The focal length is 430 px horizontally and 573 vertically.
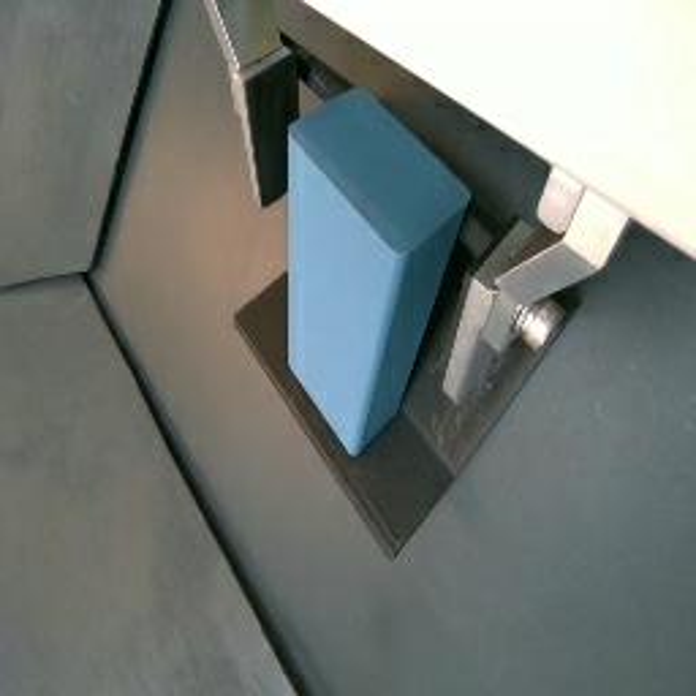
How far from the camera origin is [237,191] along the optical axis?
0.264 m

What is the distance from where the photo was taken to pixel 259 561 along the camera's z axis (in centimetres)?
27.8

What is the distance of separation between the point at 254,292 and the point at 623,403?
196 millimetres

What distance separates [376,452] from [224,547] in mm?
155

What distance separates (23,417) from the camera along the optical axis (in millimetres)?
320

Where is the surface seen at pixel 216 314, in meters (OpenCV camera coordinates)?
(-0.083, -0.017, 0.284)

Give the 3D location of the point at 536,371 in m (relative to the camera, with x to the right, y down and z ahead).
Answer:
(0.083, 0.007, 0.178)

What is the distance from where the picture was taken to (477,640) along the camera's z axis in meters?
0.201

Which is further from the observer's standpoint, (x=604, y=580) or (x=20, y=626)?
(x=20, y=626)

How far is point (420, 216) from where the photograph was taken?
0.118m

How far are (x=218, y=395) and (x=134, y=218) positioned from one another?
13.0 cm

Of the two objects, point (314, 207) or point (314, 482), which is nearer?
point (314, 207)

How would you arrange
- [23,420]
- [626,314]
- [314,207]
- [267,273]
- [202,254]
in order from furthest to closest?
1. [23,420]
2. [202,254]
3. [267,273]
4. [626,314]
5. [314,207]

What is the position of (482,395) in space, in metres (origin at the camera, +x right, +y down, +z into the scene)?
(0.062, 0.016, 0.184)

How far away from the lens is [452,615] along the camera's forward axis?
207 mm

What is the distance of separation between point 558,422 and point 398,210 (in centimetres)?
10.7

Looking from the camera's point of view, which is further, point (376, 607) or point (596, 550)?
point (376, 607)

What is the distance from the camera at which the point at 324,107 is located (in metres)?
0.133

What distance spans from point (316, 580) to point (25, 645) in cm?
18.8

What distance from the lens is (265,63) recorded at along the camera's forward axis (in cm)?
13.9

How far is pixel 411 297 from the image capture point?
0.426 ft

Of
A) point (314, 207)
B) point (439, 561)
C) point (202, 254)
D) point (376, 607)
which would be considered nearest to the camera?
point (314, 207)

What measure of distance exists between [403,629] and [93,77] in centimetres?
33.5
